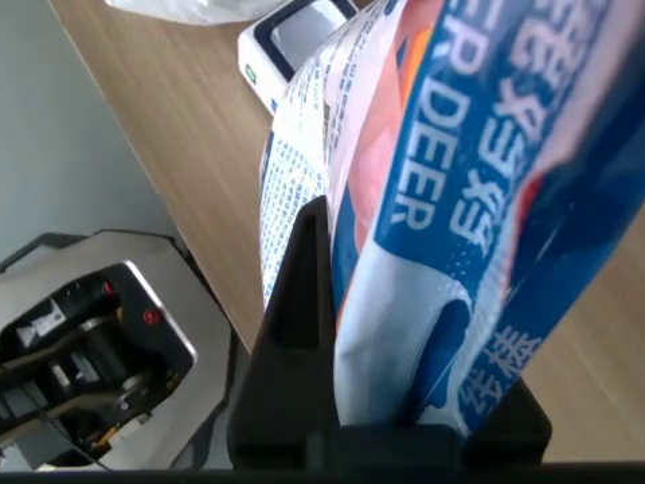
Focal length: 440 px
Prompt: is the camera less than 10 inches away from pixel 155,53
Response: No.

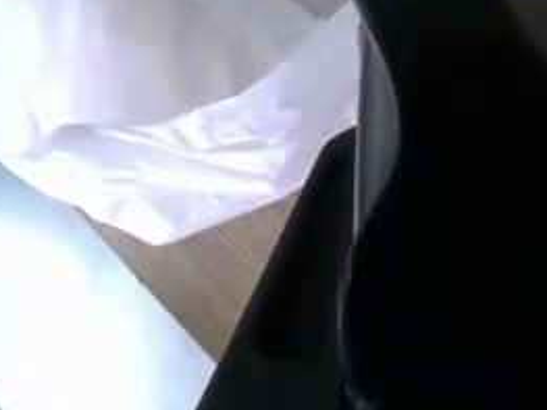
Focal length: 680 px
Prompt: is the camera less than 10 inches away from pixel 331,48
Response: Yes.

